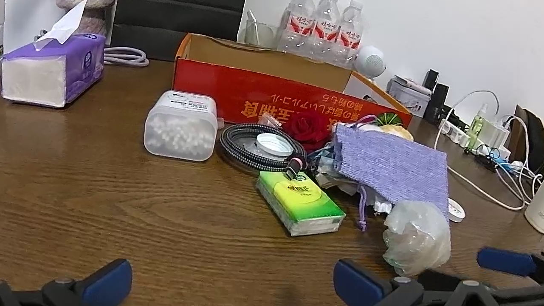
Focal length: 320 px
If a sideways scanning beam hits the purple woven pouch after the purple tissue pack located at (52, 75), is it travelling toward the left or right? right
Viewing this image upside down (turned, not mirrored), which side of the purple woven pouch is the purple tissue pack located at (52, 75) on, right or left? right
